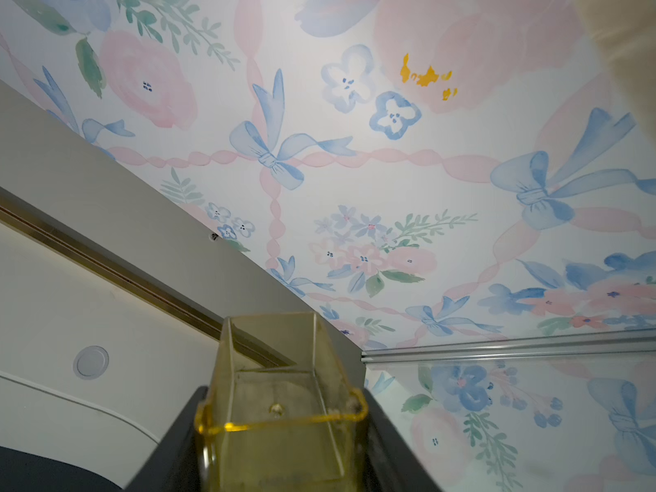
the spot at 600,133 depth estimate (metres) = 0.362
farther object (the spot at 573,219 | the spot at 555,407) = spot at 555,407
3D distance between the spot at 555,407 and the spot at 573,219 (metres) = 0.398
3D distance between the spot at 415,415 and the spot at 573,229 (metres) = 0.550
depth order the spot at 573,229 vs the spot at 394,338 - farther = spot at 394,338
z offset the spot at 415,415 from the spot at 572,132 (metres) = 0.400
